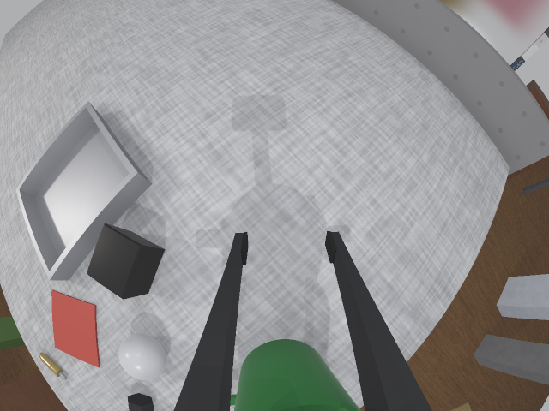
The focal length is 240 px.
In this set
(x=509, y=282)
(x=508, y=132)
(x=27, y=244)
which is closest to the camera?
(x=27, y=244)

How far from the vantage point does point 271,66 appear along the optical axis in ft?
0.836

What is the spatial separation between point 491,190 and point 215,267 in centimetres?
37.5

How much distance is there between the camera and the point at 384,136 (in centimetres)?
24.1

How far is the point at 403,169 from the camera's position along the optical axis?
232mm

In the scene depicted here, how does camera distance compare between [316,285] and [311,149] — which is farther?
[311,149]

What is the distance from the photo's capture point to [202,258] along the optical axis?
19.7 cm

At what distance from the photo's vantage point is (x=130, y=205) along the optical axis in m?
0.202

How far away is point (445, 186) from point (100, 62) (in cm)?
51.8

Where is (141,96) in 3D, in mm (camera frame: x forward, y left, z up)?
(235, 161, 133)

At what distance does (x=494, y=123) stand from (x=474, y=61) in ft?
0.344

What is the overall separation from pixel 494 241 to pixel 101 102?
7.058ft

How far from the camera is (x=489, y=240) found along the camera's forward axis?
1.206 m

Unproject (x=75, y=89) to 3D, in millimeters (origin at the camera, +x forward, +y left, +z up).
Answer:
(236, 300, 176)

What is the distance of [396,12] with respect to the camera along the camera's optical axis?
249 millimetres

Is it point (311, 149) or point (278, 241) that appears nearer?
point (278, 241)

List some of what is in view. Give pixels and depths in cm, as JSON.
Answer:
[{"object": "tray", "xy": [77, 192], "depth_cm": 19.8}, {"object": "tile", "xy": [75, 327], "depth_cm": 16.3}, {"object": "block", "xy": [124, 262], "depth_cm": 14.5}]

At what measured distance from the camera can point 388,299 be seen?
198 millimetres
